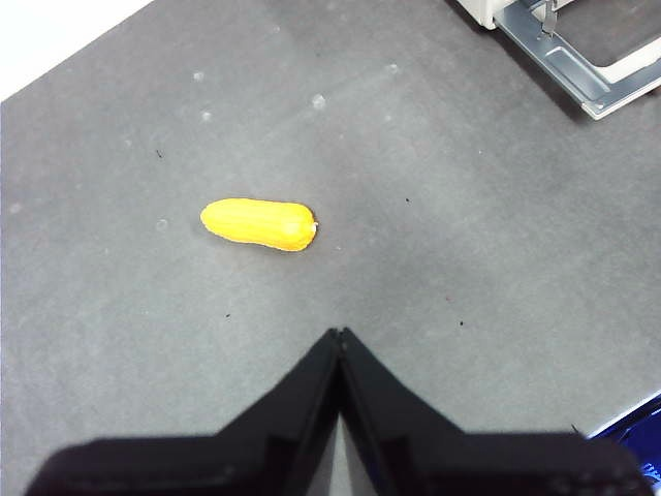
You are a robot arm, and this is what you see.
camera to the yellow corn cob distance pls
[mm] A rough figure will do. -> About 457 mm.
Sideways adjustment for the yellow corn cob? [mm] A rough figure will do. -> Left: 62 mm.
